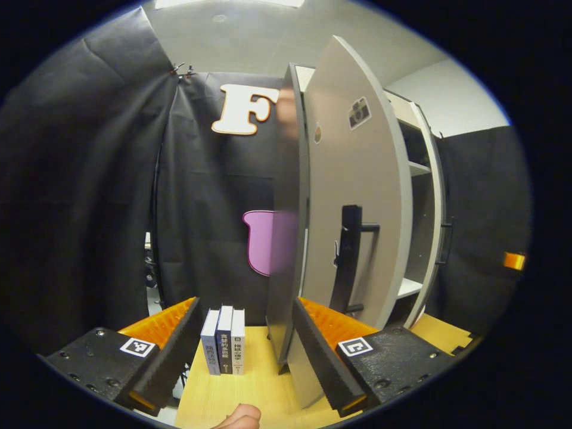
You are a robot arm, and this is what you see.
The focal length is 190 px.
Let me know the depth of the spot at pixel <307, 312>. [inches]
Close to 4.8 in.
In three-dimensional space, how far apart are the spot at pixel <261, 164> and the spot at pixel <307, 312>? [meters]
About 0.636 m apart.
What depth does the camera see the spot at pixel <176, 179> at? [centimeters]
The spot at pixel <176, 179> sits about 57.8 cm away.
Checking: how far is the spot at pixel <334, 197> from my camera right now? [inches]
It's about 11.0 in away.
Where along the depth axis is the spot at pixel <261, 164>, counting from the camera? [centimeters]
That's 67.9 cm.
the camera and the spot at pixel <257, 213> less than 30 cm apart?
no
